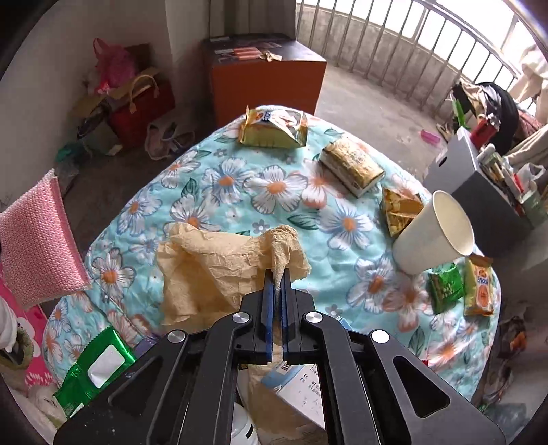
Do you see a floral quilt anywhere?
yes
Can you tell if point x=315, y=208 is more than 40 cm away from the camera?
no
Estimate depth: point x=133, y=165. Measure in centimeters. Round it.
Its depth is about 85 cm.
